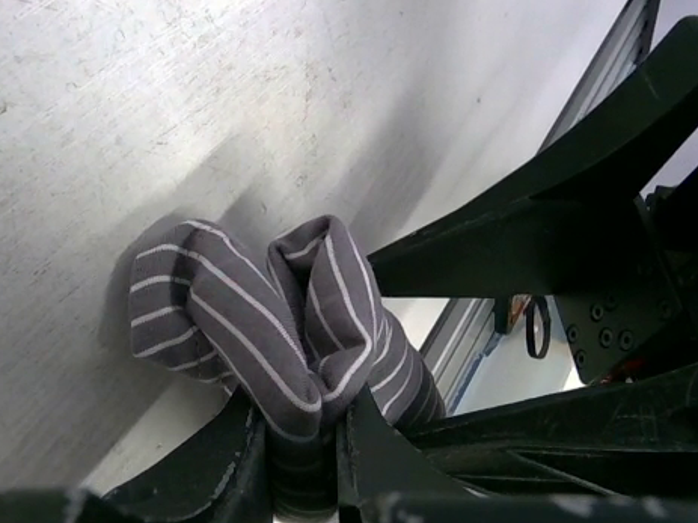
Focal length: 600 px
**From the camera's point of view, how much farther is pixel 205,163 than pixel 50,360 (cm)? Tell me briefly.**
Estimated 2.6 cm.

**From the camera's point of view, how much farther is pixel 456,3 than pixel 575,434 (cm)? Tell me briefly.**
Estimated 9.3 cm.

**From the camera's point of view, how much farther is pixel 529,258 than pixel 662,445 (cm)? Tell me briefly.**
Estimated 6.8 cm.

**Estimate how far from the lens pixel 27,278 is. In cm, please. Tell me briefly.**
Close to 10.8 cm.

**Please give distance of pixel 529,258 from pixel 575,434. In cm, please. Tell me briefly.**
Around 7.3 cm.

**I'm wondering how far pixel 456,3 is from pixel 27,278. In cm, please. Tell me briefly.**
Estimated: 19.3 cm.

